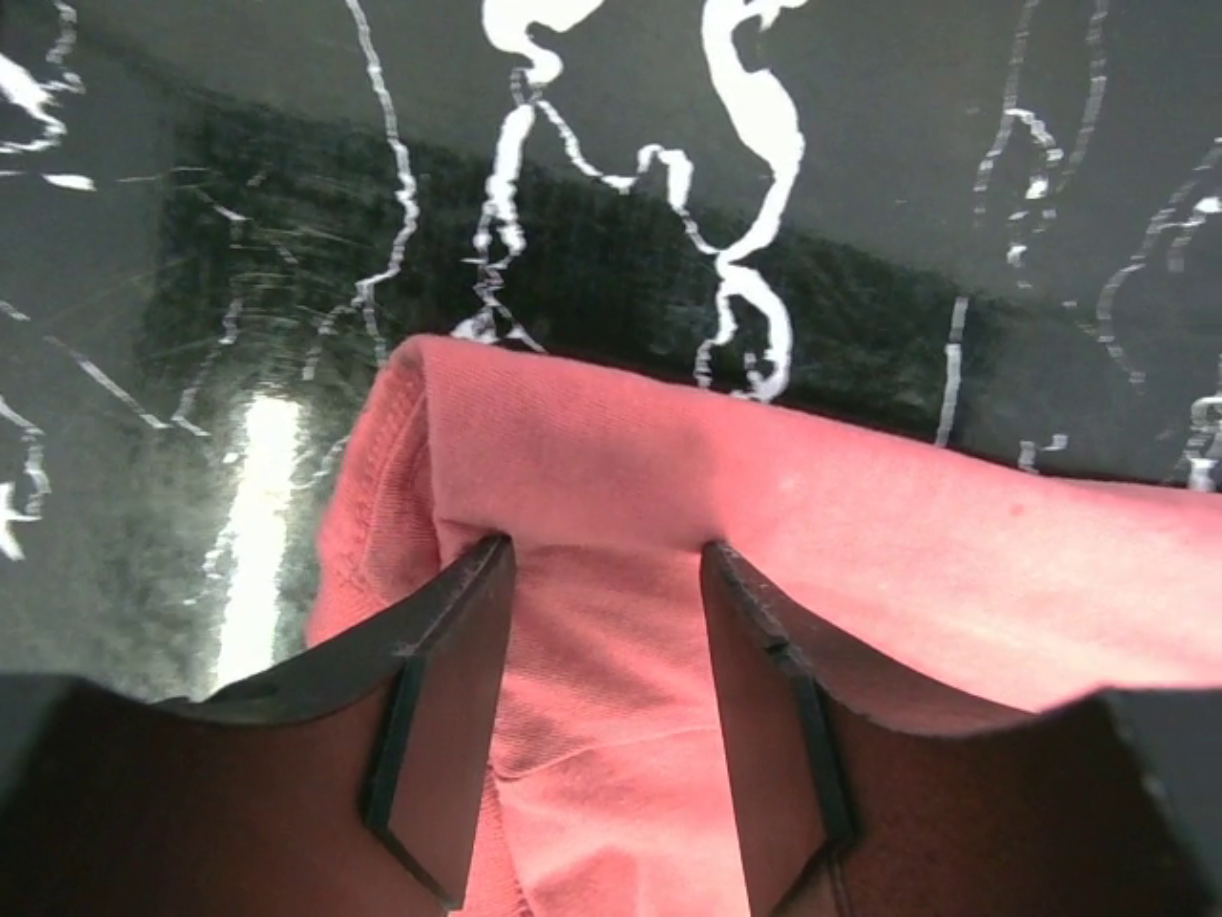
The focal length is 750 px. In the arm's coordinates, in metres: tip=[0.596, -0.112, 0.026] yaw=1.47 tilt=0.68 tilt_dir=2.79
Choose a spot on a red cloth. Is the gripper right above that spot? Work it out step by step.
Red cloth: at (1033, 591)
Going straight down, the gripper lands at: (604, 561)
Offset right in the image ≈ 0.100 m
Offset up in the image ≈ -0.011 m
Image right, in the arm's axes = (cos(yaw), sin(yaw)) = (cos(1.47), sin(1.47)) = (0.101, 0.995)
Image up, in the arm's axes = (-sin(yaw), cos(yaw)) = (-0.995, 0.101)
Move = offset right * image right + offset up * image up = 0.100 * (0.101, 0.995) + (-0.011) * (-0.995, 0.101) = (0.021, 0.098) m
Target = tip + move = (0.596, -0.112) + (0.021, 0.098) = (0.617, -0.014) m
Distance to move = sqrt(0.021^2 + 0.098^2) = 0.100 m
Lined up (within 0.02 m)? 0.100 >= 0.02, so no
